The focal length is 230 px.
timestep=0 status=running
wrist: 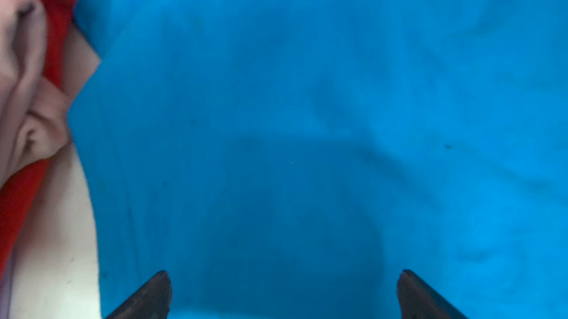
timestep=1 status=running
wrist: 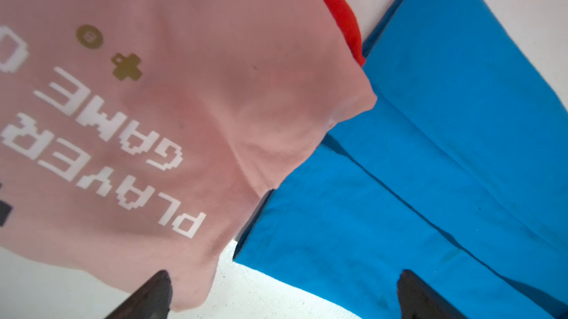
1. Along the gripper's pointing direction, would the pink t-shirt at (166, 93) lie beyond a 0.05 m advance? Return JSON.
{"estimate": false}
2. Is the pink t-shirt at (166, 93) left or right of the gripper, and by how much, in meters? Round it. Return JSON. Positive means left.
{"left_m": 0.05}
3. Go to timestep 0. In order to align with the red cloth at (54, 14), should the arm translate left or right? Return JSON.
{"estimate": "left"}
